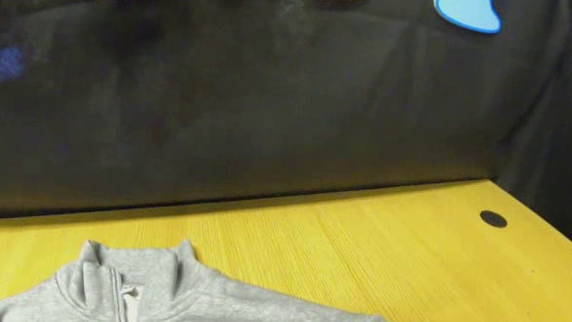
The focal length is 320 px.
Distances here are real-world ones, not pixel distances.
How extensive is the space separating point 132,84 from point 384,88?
32.5 cm

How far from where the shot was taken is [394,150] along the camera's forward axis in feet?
1.543

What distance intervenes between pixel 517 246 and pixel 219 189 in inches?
18.51

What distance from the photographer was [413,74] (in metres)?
0.422

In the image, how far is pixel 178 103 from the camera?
341mm

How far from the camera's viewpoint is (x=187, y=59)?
0.322m

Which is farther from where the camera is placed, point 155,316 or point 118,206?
point 118,206

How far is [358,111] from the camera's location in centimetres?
42.2

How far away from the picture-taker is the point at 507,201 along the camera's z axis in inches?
20.29

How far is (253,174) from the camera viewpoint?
16.47 inches

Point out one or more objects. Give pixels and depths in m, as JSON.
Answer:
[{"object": "yellow wooden table", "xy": [461, 286], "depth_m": 0.306}]

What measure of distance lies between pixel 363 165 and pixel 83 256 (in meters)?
0.406

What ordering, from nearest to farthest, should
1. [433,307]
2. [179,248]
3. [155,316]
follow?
[155,316] → [433,307] → [179,248]

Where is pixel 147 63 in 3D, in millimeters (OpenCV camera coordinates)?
(-151, -125, 305)

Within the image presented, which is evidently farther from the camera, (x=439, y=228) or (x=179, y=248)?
(x=439, y=228)

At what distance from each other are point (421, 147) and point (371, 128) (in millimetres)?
113

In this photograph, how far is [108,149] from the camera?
0.341m

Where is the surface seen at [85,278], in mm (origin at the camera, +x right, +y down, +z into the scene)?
(-213, 129, 257)
